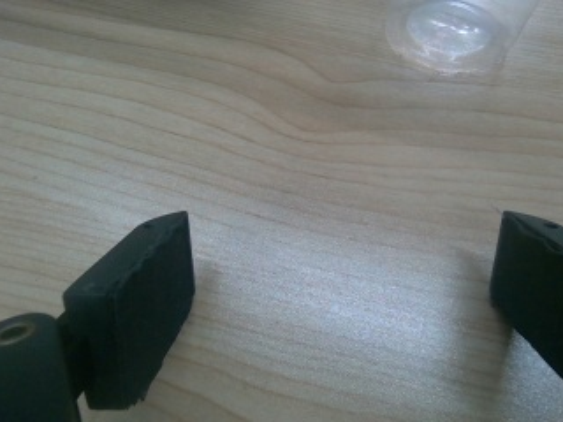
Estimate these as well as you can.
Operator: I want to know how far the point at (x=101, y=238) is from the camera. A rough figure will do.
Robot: 0.11 meters
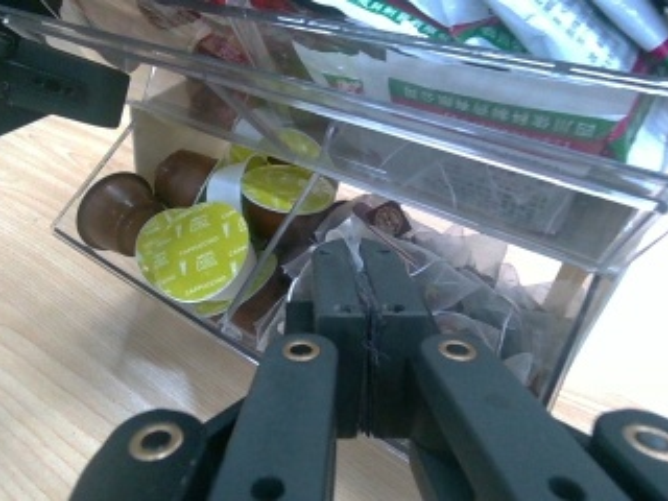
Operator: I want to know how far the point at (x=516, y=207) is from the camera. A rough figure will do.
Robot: 0.16 meters
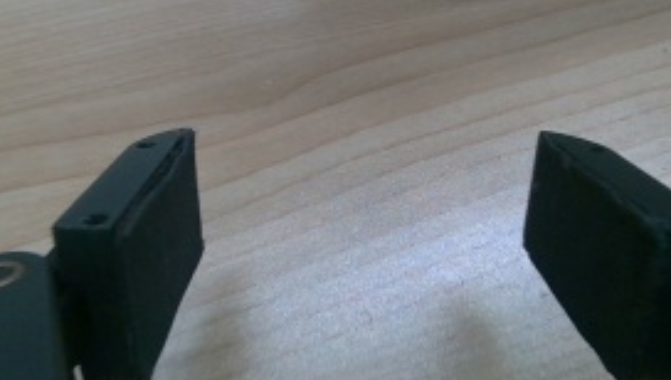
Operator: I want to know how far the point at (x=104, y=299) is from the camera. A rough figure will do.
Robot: 0.07 meters
